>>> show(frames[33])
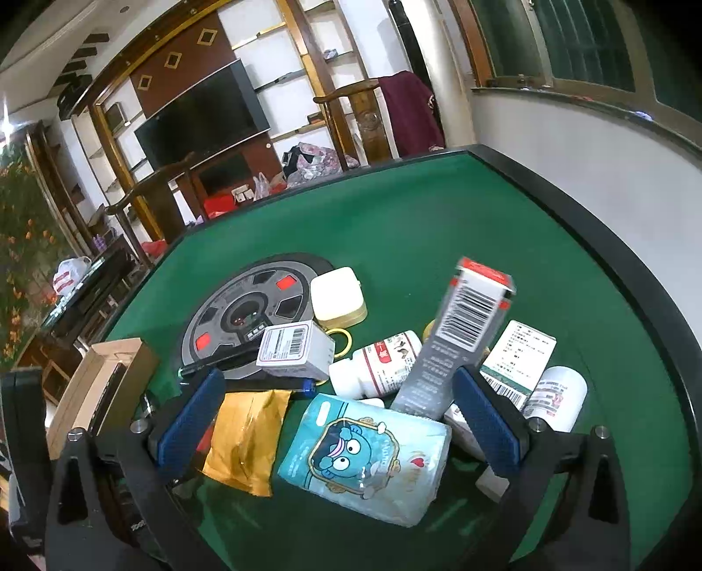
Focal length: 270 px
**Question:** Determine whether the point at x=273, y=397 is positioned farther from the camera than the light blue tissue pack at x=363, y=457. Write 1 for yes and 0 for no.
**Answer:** 1

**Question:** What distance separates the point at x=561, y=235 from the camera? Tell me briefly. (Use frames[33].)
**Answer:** 227 mm or so.

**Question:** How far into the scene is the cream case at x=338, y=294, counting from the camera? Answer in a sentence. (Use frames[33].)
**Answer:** Its depth is about 243 mm.

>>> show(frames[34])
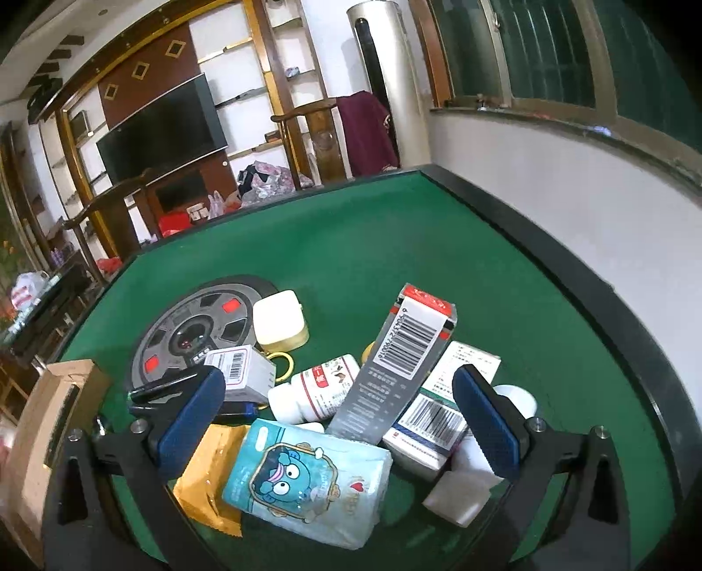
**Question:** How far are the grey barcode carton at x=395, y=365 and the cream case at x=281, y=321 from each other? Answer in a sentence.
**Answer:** I get 143 mm.

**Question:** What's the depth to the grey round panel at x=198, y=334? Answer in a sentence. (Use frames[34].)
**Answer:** I'd estimate 276 mm.

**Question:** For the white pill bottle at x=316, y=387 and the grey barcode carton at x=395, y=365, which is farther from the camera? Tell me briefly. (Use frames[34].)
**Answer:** Probably the white pill bottle.

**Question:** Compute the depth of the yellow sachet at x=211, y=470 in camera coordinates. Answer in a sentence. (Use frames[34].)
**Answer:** It's roughly 121 mm from the lens.

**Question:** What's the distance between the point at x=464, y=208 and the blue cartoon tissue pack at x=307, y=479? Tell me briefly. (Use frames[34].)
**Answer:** Close to 408 mm.

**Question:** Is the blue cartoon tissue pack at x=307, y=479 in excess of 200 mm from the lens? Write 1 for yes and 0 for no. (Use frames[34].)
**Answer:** 0

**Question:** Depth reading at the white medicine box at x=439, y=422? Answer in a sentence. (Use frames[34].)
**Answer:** The white medicine box at x=439, y=422 sits about 116 mm away.

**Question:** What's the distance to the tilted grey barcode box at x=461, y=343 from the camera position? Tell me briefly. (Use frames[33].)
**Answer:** Close to 109 mm.

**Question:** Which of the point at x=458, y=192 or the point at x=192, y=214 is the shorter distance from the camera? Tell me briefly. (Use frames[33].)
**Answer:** Closer: the point at x=458, y=192

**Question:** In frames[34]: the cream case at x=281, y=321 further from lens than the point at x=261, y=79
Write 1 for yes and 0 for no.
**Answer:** 0

